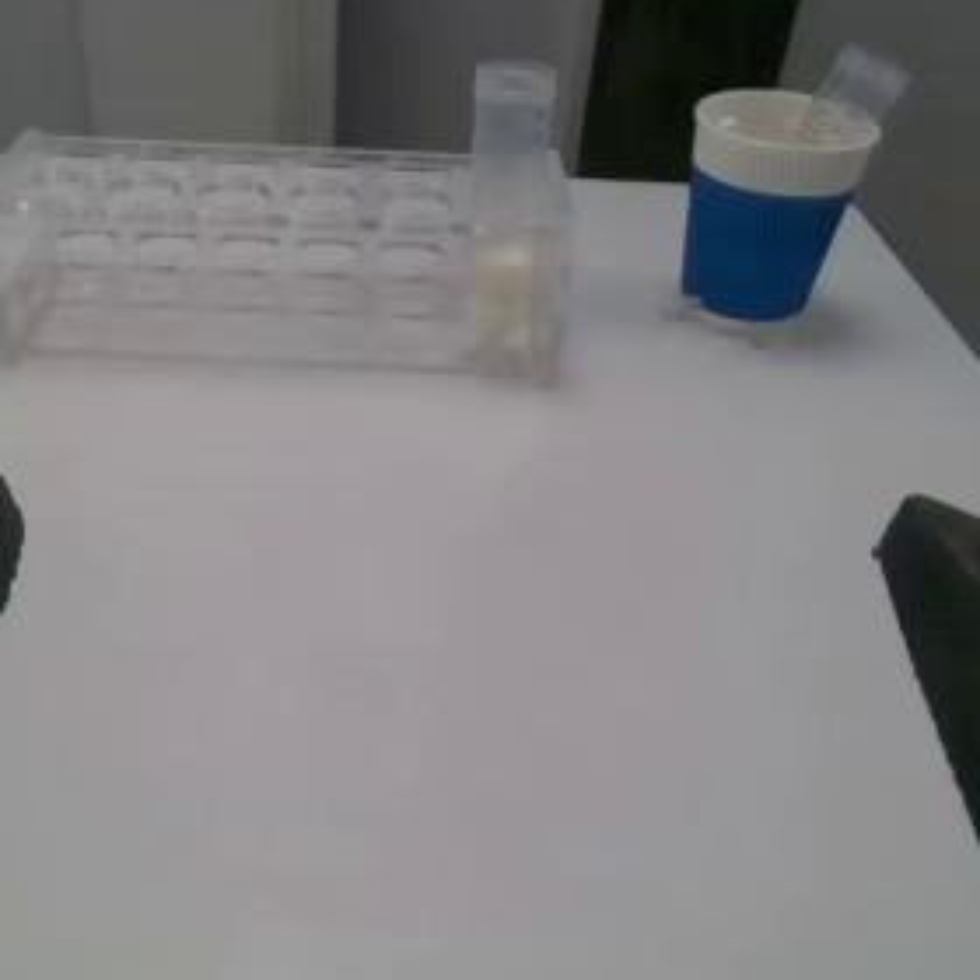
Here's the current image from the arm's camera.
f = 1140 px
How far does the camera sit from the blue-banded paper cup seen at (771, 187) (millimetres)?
The blue-banded paper cup seen at (771, 187) sits 474 mm from the camera.
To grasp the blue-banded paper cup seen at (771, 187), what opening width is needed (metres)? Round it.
The physical width of the blue-banded paper cup seen at (771, 187) comes out to 0.06 m.
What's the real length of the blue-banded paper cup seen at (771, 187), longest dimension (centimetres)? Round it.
From one end to the other, the blue-banded paper cup seen at (771, 187) is roughly 10 cm.
